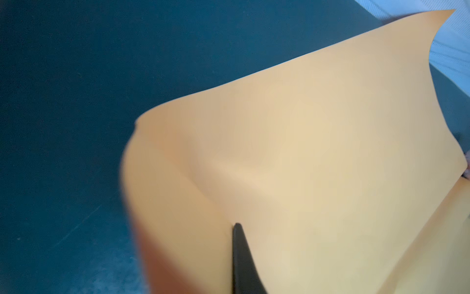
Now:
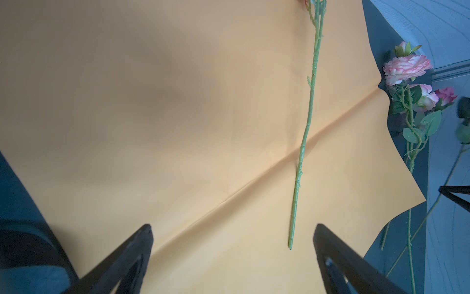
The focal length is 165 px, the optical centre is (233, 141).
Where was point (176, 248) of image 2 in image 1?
out of view
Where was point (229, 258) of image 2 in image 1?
out of view
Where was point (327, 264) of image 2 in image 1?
on the gripper
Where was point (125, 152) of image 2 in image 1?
out of view
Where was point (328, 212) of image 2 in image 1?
out of view
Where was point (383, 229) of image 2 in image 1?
out of view
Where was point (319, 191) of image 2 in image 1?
out of view
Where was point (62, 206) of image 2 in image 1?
out of view
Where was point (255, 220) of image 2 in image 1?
out of view
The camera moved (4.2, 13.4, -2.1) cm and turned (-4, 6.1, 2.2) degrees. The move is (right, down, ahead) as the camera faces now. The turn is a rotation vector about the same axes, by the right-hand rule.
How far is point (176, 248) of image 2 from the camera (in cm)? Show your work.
In image 1: out of view, so can't triangulate
Depth ≈ 17.0 cm
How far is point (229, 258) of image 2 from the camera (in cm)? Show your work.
In image 1: out of view, so can't triangulate
Depth ≈ 19.7 cm
